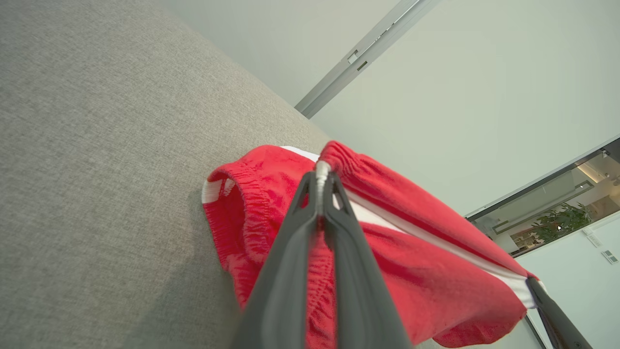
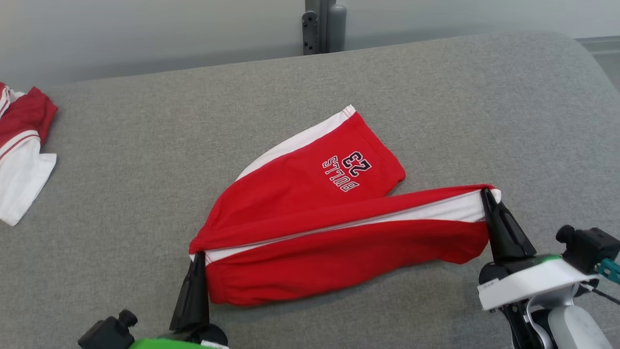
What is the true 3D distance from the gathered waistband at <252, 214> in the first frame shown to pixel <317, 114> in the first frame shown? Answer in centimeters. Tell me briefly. roughly 68.2 cm
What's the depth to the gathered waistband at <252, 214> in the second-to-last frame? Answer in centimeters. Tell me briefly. 15.5 cm.
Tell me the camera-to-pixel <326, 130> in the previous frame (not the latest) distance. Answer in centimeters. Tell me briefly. It's about 83.6 cm away.
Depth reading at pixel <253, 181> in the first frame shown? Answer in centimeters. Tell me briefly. Around 17.2 cm.
